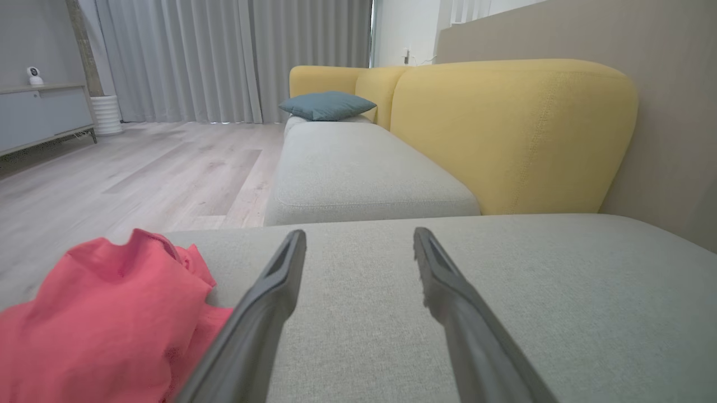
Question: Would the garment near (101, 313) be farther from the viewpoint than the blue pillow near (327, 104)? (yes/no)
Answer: No

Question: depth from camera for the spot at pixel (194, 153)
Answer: 213.4 centimeters

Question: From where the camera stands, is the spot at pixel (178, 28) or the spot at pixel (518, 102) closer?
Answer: The spot at pixel (518, 102)

